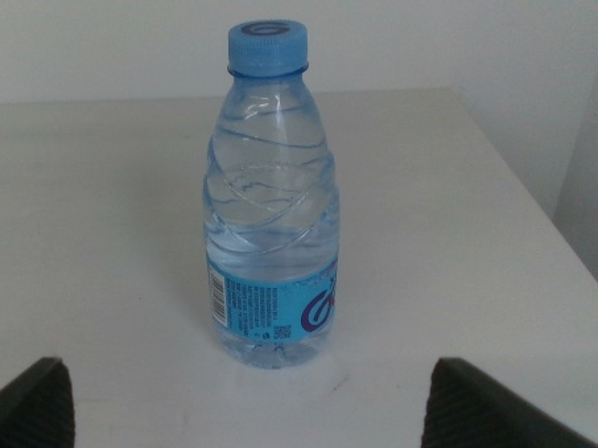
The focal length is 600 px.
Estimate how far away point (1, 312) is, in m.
0.35
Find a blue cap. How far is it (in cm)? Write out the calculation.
Pixel: (267, 41)
Edge pixels: (229, 48), (306, 48)
Size in pixels = 306 − 229 = 77 px
True size ≈ 3.0 cm
Distance from the camera = focal length × true size / size in pixels = 600 × 3.0 / 77 = 23.4 cm
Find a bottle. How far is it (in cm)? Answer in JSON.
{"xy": [269, 196], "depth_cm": 25.1}
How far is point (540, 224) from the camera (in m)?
0.40
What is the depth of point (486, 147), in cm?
49.7
